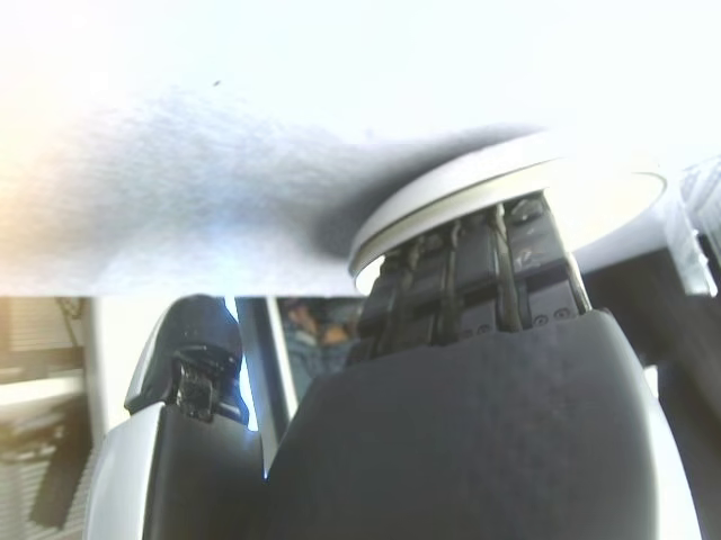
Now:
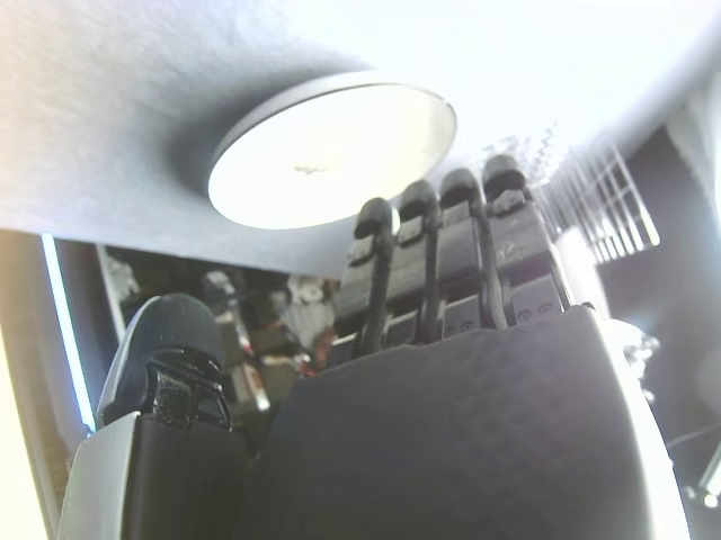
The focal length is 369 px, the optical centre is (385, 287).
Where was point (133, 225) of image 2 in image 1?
[285, 281]
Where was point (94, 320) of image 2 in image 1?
[260, 335]
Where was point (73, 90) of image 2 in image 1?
[220, 201]
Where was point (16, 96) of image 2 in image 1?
[171, 213]
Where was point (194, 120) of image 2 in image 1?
[335, 205]
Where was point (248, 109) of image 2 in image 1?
[390, 187]
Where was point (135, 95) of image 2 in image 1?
[277, 195]
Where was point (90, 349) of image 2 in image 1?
[256, 361]
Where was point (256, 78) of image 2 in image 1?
[399, 160]
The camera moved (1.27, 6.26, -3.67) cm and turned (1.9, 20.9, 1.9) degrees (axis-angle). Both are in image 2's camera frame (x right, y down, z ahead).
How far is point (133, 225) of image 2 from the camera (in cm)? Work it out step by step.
Match in image 1: (285, 281)
Lens distortion: small
Corrected for the turn = (285, 281) rotated by (-1.9, -20.9, -1.9) degrees = (116, 300)
Parallax in y = 300 − 225 = 75 px
Pixels from centre = 300 − 287 = 13 px
Depth = (focal length × move down − pixels from centre × move ahead) / parallax = (369 × 6.26 − 13 × (-3.67)) / 75 = (2309.94 − (-47.71)) / 75 = 2357.65 / 75 = 31.4 cm
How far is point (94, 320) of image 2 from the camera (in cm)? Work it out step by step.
Match in image 1: (260, 335)
Lens distortion: small
Corrected for the turn = (260, 335) rotated by (-1.9, -20.9, -1.9) degrees = (81, 368)
Parallax in y = 368 − 320 = 48 px
Pixels from centre = 368 − 287 = 81 px
Depth = (focal length × move down − pixels from centre × move ahead) / parallax = (369 × 6.26 − 81 × (-3.67)) / 48 = (2309.94 − (-297.27)) / 48 = 2607.21 / 48 = 54.3 cm
